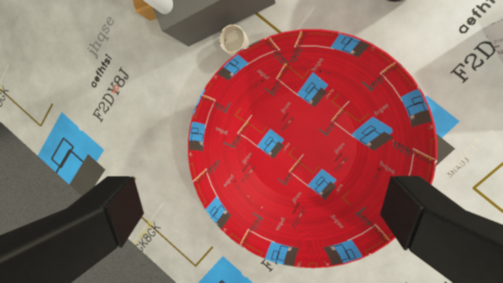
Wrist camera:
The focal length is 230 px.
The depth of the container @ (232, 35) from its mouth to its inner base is 18 mm.
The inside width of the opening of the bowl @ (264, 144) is 244 mm.
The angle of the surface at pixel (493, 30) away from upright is 0 deg.
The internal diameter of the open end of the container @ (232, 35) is 31 mm.
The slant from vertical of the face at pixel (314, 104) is 90 deg.
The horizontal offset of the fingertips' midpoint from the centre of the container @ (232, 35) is 135 mm.
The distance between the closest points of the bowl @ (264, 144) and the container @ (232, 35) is 37 mm.
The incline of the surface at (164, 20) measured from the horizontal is 0 deg.
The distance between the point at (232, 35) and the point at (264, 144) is 149 mm.
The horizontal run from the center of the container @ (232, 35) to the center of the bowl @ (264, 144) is 159 mm.
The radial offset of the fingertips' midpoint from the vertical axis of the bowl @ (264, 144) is 24 mm.
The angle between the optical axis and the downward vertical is 14 deg.
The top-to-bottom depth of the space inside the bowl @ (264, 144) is 72 mm.
